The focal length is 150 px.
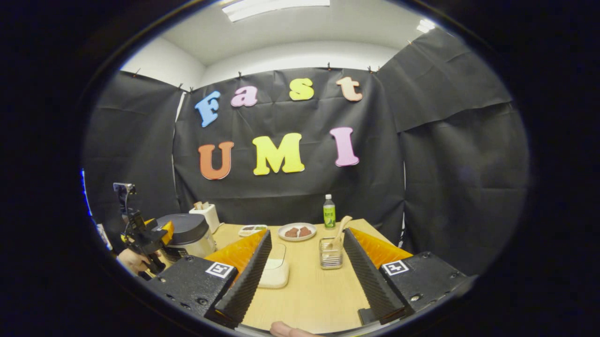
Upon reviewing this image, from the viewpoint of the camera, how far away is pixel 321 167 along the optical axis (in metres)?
0.997

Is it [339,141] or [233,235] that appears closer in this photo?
[233,235]

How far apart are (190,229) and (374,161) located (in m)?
1.111

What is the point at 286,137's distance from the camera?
1038 millimetres

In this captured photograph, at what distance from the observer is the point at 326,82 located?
104.2 cm

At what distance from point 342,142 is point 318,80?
669 millimetres

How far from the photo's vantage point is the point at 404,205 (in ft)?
2.981

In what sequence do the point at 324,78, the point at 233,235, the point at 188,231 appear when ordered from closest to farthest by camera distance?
the point at 188,231 → the point at 233,235 → the point at 324,78

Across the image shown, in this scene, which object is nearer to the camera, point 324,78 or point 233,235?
point 233,235

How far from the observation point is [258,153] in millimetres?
1022

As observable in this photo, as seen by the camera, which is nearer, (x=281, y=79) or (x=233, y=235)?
(x=233, y=235)

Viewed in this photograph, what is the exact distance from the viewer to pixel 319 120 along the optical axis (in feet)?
3.364

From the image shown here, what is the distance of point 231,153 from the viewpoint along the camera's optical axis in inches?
39.66

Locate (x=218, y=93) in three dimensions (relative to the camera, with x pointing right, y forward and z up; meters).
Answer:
(-0.720, 0.976, 0.764)

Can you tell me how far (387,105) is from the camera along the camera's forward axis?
0.941 meters

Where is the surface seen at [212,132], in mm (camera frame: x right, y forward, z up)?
(-697, 978, 351)

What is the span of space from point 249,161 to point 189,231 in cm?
73.4

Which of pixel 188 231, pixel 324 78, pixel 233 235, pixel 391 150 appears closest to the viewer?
pixel 188 231

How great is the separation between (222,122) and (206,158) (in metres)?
0.343

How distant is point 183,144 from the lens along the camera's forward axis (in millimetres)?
898

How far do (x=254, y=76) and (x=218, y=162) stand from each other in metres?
0.901

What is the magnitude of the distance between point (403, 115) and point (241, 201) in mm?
1353

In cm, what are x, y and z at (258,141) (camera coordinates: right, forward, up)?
(-30.9, 102.7, 24.9)
